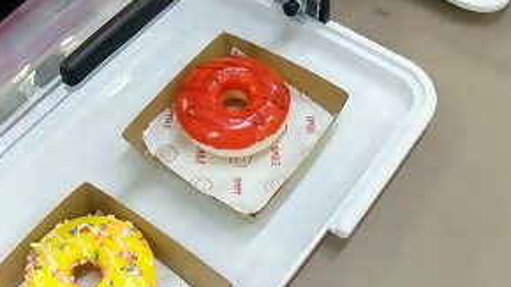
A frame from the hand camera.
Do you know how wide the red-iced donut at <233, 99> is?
I'd put it at 8.7 centimetres.
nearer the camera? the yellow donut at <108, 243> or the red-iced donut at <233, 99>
Looks like the yellow donut.
